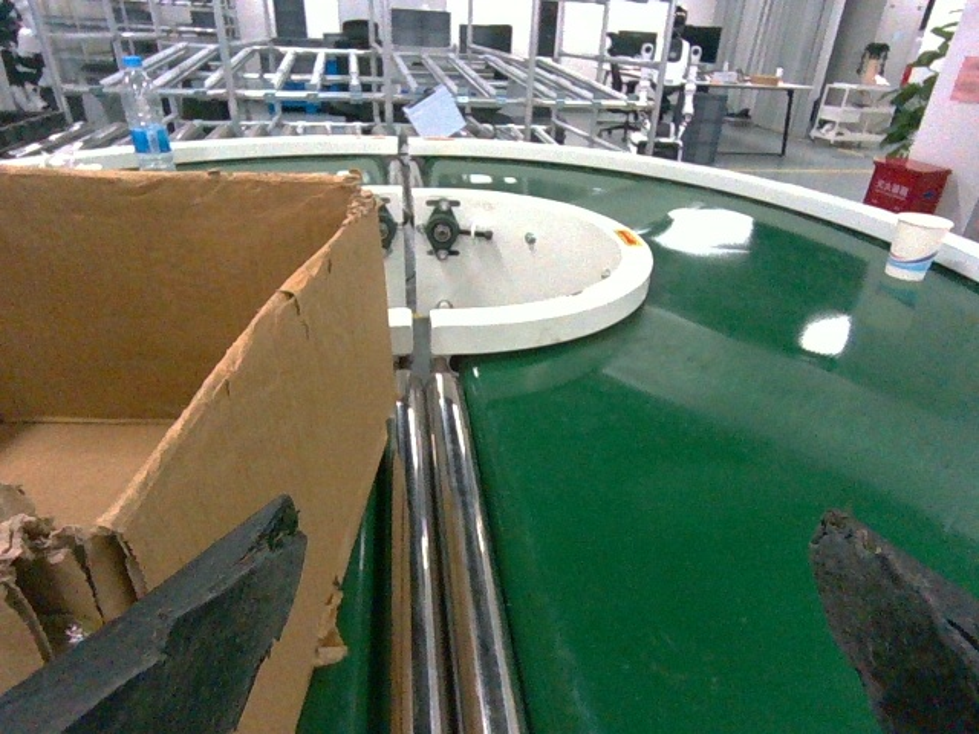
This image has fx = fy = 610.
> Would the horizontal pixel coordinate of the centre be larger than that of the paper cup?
no
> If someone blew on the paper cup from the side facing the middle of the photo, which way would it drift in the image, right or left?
right
